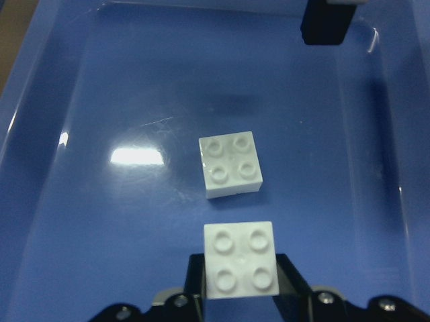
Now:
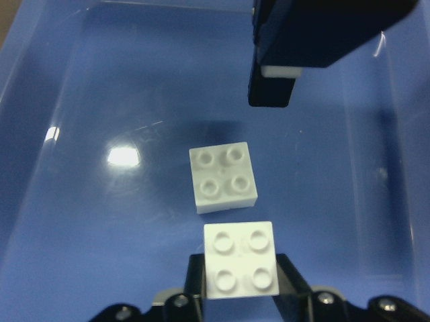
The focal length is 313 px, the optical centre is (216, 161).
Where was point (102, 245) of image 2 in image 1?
[118, 229]
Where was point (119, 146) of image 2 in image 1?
[131, 138]
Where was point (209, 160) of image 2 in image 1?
[217, 148]
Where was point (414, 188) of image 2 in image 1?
[406, 173]
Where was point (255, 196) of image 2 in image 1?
[260, 180]
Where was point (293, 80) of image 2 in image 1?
moved
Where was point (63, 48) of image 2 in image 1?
[76, 47]
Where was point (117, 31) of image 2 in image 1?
[126, 31]
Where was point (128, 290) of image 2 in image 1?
[144, 270]
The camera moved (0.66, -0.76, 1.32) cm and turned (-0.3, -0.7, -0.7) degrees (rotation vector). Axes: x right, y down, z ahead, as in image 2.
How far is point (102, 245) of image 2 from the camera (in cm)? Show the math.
In image 1: (118, 229)
Lens distortion: small
Without the rotation = (118, 229) rotated by (0.3, 0.7, 0.7) degrees = (121, 226)
Parallax in x = 121 - 102 = 19 px
Pixels from centre = 121 - 216 = -95 px
Depth = (focal length · move right - pixels from centre · move ahead) / parallax = (313 · 0.66 - (-95) · 1.32) / 19 = (206.58 - (-125.4)) / 19 = 331.98 / 19 = 17.5 cm
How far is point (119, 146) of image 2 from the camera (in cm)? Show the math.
In image 1: (131, 138)
Lens distortion: small
Without the rotation = (131, 138) rotated by (0.3, 0.7, 0.7) degrees = (135, 135)
Parallax in x = 135 - 119 = 16 px
Pixels from centre = 135 - 216 = -81 px
Depth = (focal length · move right - pixels from centre · move ahead) / parallax = (313 · 0.66 - (-81) · 1.32) / 16 = (206.58 - (-106.92)) / 16 = 313.5 / 16 = 19.6 cm
